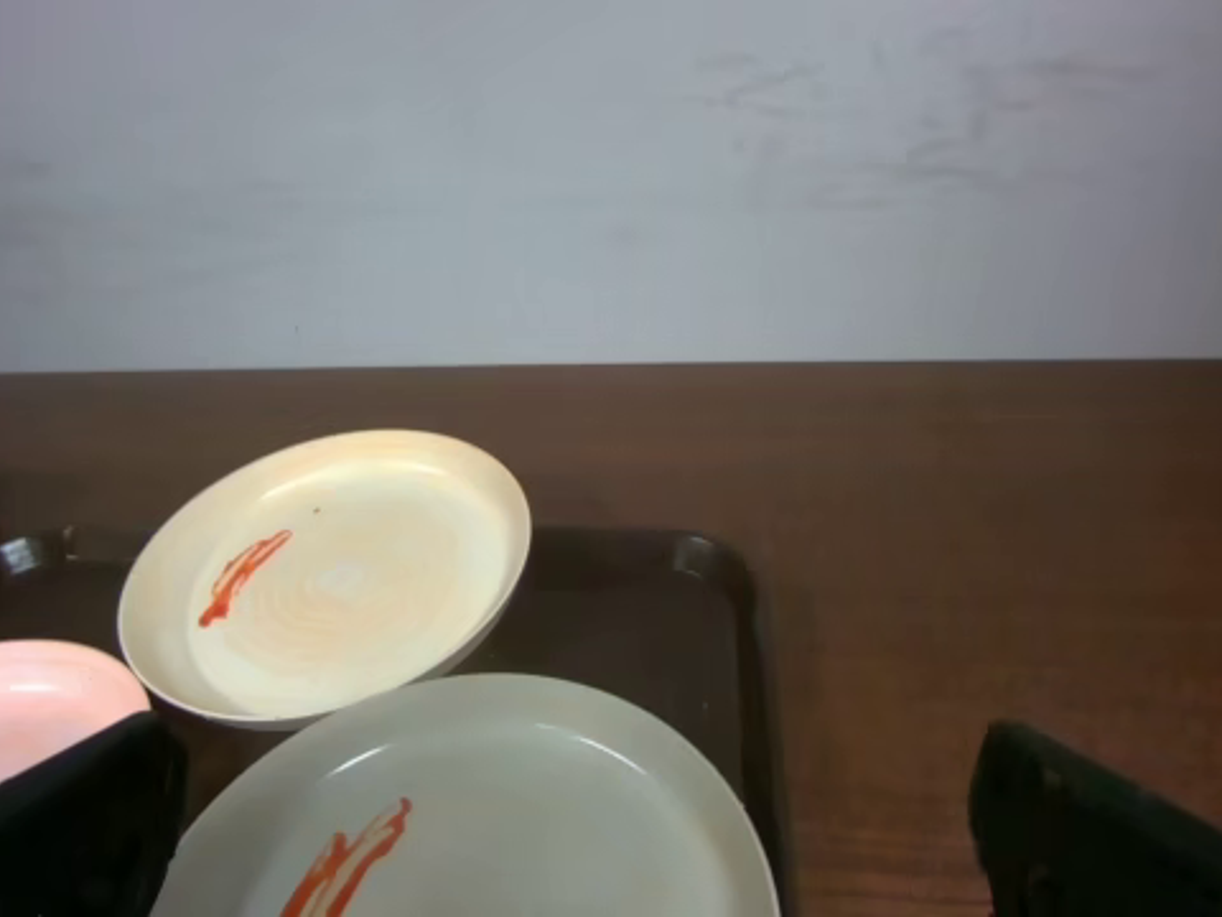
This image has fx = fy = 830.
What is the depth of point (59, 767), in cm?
7.7
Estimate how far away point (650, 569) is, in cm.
40.4
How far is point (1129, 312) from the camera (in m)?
0.561
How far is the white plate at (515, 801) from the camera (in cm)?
27.6
